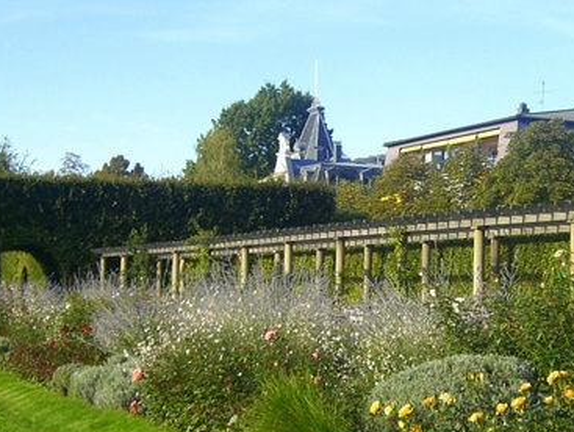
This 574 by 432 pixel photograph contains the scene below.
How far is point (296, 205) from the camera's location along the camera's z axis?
127ft

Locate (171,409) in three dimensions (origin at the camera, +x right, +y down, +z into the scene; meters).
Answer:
(-1.08, 1.80, 10.54)

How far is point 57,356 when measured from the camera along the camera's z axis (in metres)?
15.7

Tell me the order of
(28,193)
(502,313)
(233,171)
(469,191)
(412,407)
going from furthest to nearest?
(233,171)
(469,191)
(28,193)
(502,313)
(412,407)

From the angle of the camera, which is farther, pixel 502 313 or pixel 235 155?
pixel 235 155

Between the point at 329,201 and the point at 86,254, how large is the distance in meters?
8.84

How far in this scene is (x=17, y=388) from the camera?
15.3 metres

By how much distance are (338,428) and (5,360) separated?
11173 millimetres

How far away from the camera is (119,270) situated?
3384cm

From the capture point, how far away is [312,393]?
841 centimetres

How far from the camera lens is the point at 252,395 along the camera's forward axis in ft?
32.0

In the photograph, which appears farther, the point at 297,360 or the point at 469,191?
the point at 469,191

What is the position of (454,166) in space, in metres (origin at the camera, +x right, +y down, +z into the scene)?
(6.64, -1.97, 44.55)

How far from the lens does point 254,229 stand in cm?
3775

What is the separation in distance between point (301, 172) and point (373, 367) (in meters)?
68.4

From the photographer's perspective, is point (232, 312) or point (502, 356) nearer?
point (502, 356)

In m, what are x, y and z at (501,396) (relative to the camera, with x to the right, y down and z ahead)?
(1.30, 1.09, 6.68)

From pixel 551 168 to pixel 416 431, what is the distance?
34.6 meters

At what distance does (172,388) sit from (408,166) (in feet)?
121

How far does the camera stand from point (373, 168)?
79.0 metres

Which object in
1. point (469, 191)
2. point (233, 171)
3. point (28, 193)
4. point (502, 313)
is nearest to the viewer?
point (502, 313)

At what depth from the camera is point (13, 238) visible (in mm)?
34737

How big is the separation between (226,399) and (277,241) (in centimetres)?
1217
